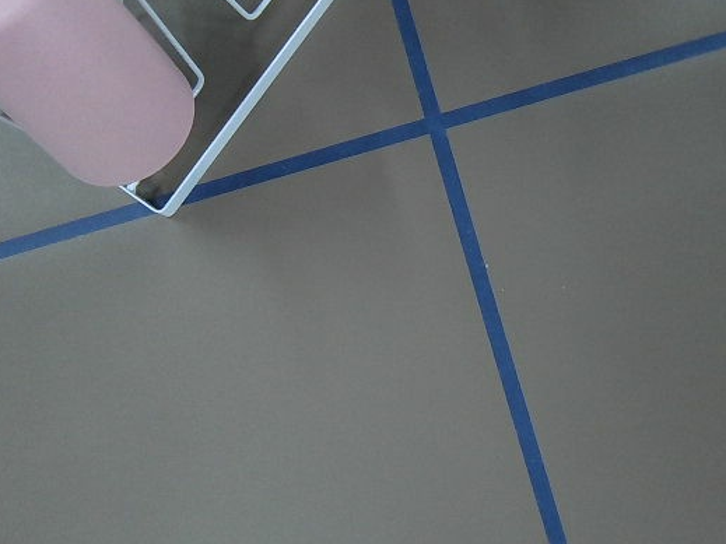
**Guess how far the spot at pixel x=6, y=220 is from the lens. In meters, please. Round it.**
Looks like 0.41 m.

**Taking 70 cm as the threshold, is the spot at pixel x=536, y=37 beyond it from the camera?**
No

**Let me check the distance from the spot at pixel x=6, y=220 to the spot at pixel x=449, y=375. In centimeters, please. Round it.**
29 cm or so.

